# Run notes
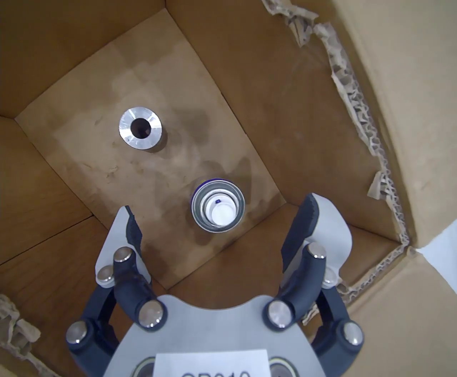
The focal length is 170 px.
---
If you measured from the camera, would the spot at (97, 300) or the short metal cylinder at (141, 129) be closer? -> spot at (97, 300)
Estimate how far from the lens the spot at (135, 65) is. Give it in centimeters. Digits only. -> 18.9
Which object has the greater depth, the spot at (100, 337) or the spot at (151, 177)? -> spot at (151, 177)
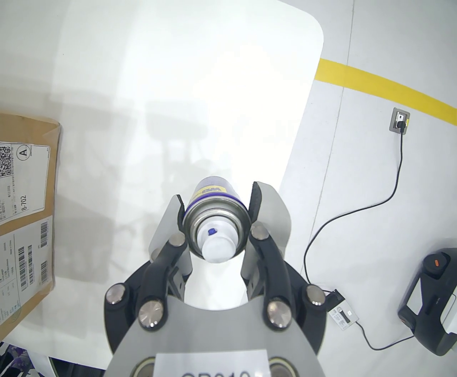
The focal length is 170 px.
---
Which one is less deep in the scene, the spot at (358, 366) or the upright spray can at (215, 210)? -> upright spray can at (215, 210)
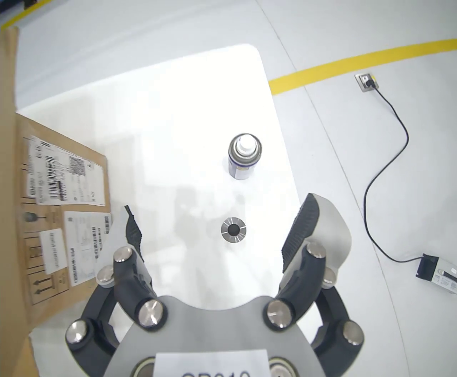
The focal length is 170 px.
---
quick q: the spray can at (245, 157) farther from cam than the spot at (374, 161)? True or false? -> False
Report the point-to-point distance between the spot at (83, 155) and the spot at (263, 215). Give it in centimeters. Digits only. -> 30.9
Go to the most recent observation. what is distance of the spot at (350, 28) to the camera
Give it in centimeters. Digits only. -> 98.9
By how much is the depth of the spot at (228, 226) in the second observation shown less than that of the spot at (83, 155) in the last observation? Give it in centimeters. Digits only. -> 17.2
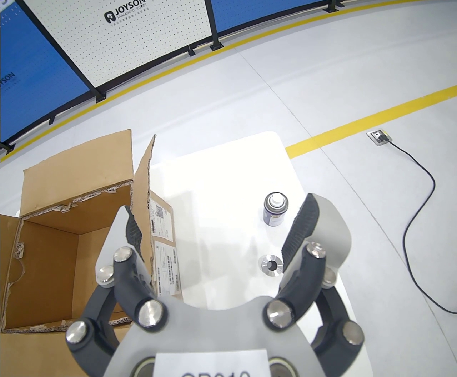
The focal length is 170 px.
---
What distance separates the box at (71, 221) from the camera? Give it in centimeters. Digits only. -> 40.6
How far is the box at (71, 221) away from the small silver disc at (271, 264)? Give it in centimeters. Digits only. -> 47.0
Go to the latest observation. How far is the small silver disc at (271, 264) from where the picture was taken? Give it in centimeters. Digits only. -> 32.0
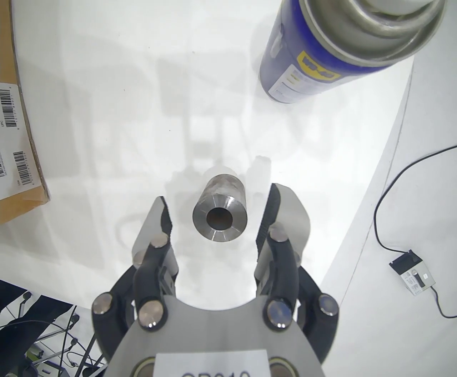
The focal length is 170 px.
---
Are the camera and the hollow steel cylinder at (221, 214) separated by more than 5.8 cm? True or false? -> True
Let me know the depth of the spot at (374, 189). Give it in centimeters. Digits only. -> 67.0
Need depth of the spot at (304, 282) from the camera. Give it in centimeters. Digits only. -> 7.3
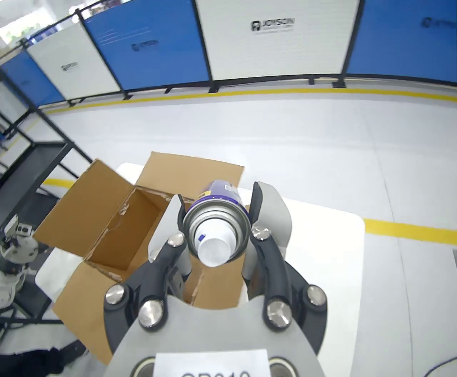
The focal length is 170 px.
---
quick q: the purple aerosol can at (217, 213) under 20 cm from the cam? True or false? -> True
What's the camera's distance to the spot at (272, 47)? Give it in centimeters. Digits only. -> 171.8
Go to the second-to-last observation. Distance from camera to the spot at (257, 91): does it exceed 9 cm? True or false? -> True
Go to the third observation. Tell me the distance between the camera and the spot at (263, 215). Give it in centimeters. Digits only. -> 30.2
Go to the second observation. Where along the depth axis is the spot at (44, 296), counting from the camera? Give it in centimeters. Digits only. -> 21.5
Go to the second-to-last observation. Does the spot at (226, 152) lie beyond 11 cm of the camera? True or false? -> True
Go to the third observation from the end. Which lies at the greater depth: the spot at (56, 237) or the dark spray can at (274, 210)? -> spot at (56, 237)
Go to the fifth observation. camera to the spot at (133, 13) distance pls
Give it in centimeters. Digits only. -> 11.4
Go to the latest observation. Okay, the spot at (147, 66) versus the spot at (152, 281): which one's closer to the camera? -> spot at (152, 281)
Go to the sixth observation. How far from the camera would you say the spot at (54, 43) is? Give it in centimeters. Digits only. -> 196.4
